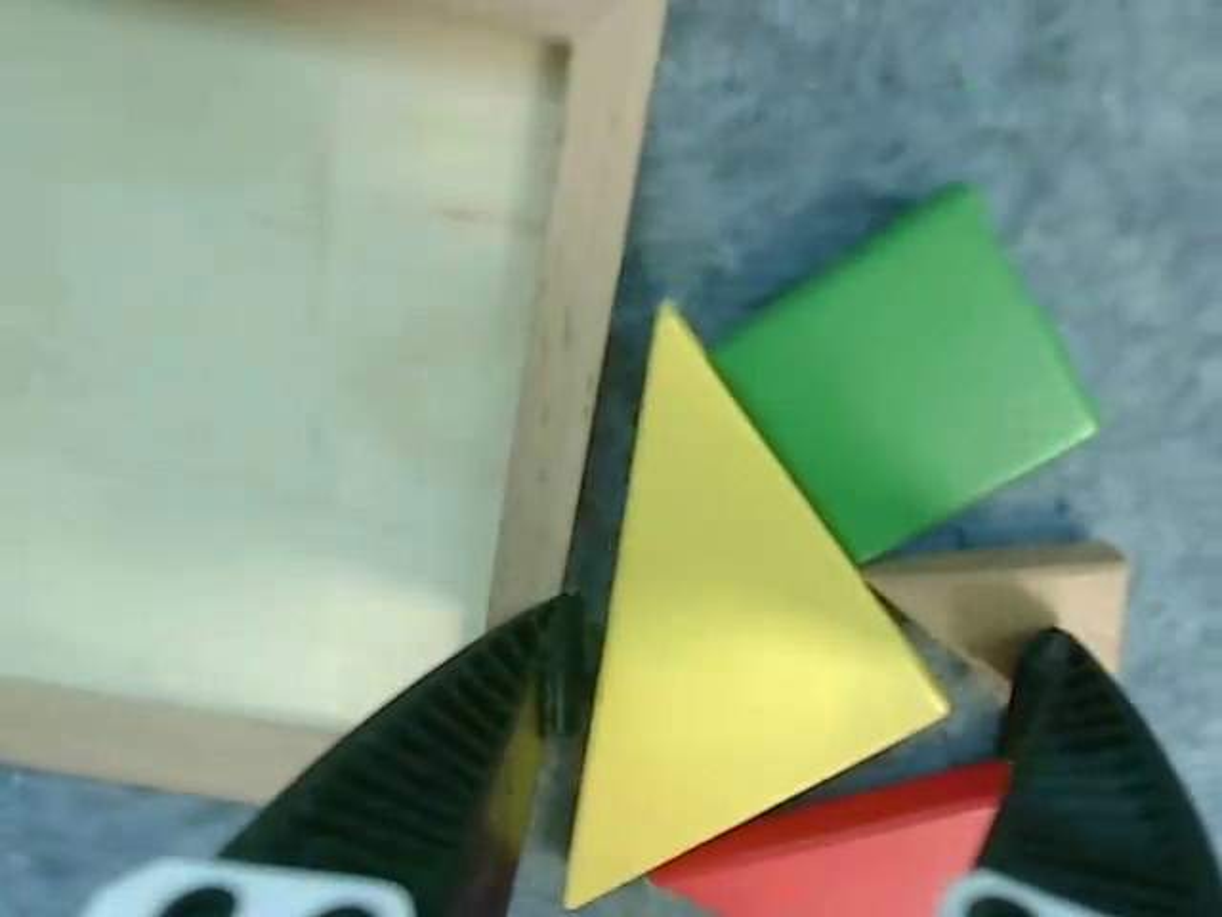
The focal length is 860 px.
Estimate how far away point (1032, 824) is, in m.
0.08
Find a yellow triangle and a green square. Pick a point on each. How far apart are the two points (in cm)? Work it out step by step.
Yellow triangle: at (736, 619), depth ≈ 11.5 cm
Green square: at (898, 373), depth ≈ 10.4 cm
Gap in the image plane ≈ 3.7 cm
Depth gap = 11.5 - 10.4 = 1.1 cm
Distance = sqrt(gap in the image plane^2 + depth gap^2) = sqrt(3.7^2 + 1.1^2) = 3.9 cm
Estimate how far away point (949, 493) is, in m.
0.11
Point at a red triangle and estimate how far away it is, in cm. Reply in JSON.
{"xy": [841, 862], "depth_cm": 12.8}
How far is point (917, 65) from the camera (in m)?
0.10
